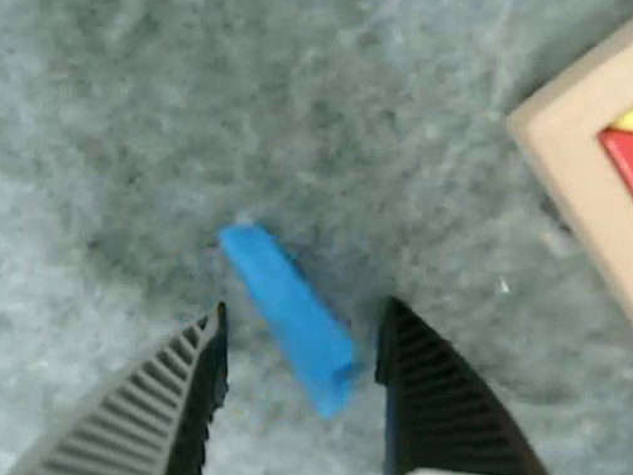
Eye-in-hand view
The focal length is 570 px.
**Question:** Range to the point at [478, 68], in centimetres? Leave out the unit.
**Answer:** 11.1

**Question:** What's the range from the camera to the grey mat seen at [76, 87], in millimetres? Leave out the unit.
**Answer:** 107

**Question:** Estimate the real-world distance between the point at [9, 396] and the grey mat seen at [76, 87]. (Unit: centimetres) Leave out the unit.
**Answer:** 7.3

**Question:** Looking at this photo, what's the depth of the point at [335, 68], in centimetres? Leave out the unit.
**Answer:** 11.0

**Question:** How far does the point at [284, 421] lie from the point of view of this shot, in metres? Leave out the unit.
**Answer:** 0.133

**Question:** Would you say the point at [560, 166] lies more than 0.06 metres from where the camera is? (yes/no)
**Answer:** Yes.

